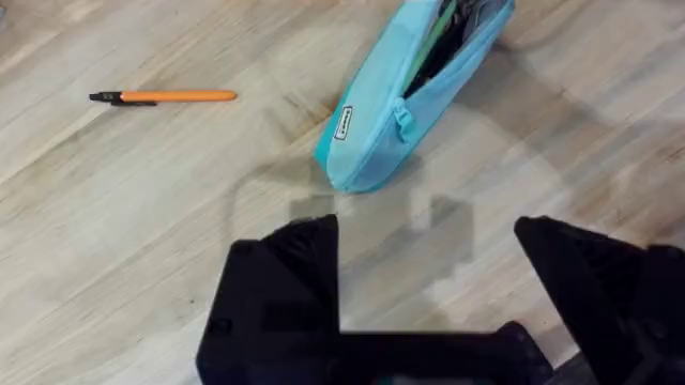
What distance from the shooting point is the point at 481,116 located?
0.41 meters

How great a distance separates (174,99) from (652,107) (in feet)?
1.65

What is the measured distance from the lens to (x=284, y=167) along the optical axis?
0.41 m

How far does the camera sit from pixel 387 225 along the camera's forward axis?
1.345 ft

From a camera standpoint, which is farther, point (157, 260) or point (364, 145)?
point (157, 260)

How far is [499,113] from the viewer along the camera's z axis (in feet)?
1.35

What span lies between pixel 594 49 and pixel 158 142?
0.47 meters

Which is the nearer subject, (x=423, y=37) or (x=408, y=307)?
(x=423, y=37)

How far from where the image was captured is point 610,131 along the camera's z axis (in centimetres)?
41.5

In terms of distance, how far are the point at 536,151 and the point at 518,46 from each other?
0.11 meters

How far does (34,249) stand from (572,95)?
58.3 cm

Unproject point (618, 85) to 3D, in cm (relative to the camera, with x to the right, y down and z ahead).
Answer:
(29.7, -11.9, 41.5)

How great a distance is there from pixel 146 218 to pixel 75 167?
0.09 m

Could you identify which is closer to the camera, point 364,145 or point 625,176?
point 364,145

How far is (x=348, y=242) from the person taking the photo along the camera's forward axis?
16.08 inches

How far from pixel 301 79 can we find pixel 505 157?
230 mm

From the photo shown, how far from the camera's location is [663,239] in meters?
0.42

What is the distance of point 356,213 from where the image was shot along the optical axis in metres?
0.41

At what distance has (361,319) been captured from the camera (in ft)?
1.34

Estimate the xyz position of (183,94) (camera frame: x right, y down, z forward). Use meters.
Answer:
(-0.158, -0.103, 0.396)

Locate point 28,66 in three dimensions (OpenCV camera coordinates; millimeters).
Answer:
(-318, -133, 398)
